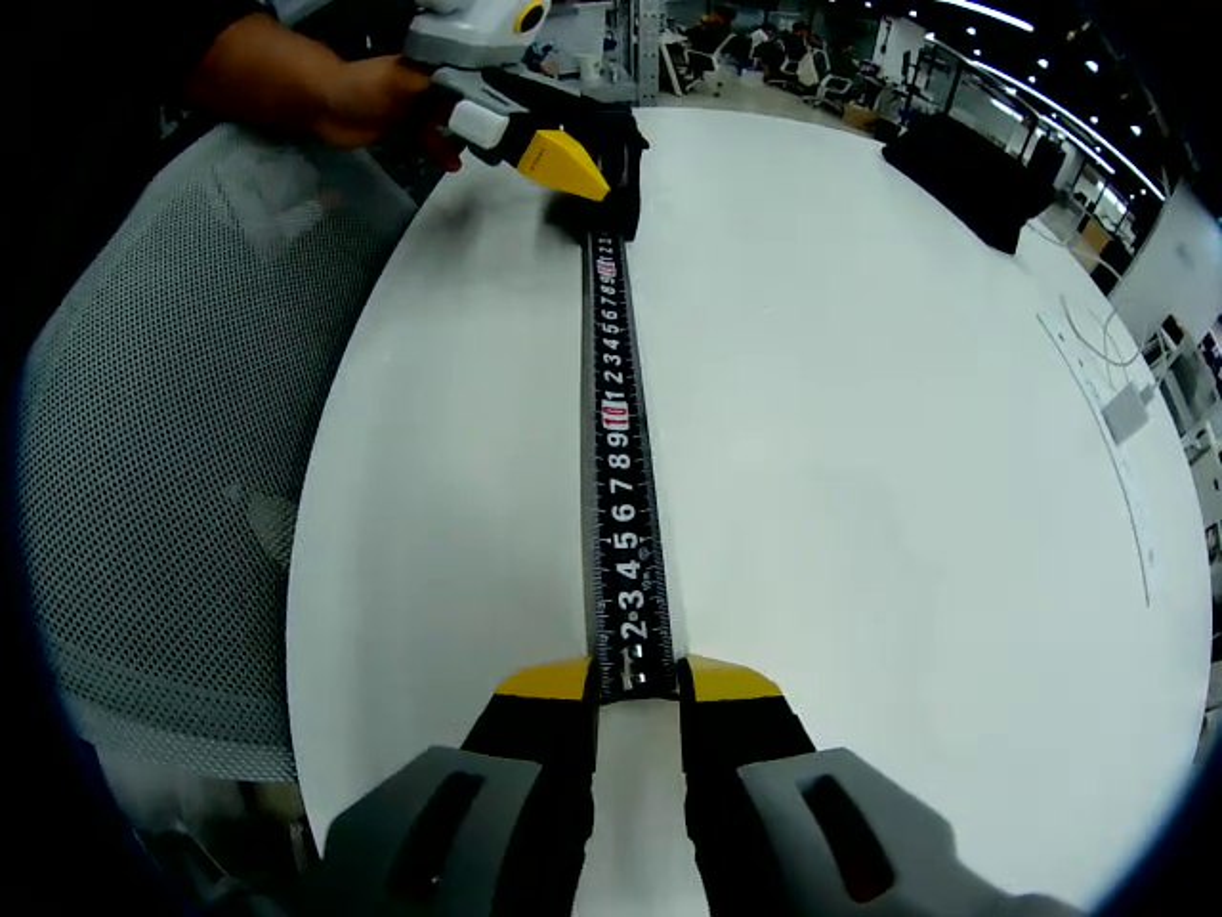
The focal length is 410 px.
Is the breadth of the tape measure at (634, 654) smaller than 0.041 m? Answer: Yes
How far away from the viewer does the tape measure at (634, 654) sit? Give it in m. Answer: About 0.112 m
